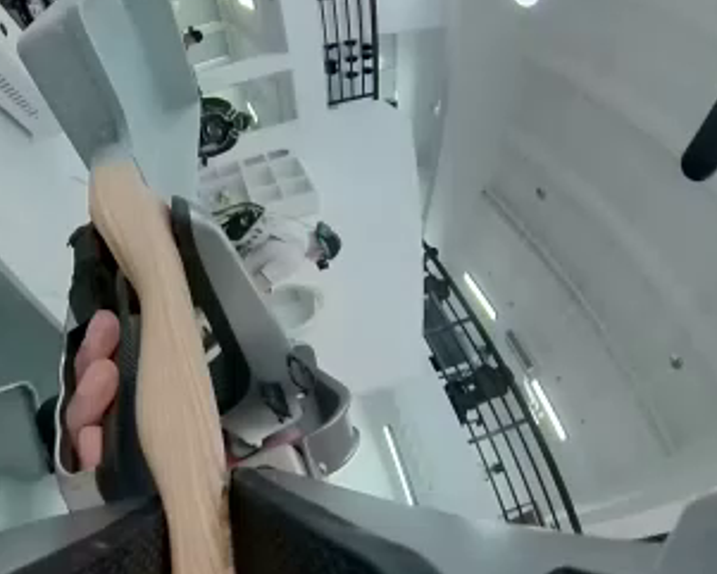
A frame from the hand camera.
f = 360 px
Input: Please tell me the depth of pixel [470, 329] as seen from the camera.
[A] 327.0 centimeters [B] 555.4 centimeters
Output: [B] 555.4 centimeters
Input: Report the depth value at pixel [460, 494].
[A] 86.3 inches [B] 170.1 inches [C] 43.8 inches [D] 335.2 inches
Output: [B] 170.1 inches
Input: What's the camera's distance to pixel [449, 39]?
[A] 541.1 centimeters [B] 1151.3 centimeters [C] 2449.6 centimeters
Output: [A] 541.1 centimeters
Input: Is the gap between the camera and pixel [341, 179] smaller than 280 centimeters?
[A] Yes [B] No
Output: [B] No
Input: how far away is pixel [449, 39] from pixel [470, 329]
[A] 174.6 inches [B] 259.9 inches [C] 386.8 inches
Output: [A] 174.6 inches
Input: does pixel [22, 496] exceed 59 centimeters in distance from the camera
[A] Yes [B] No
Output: [A] Yes
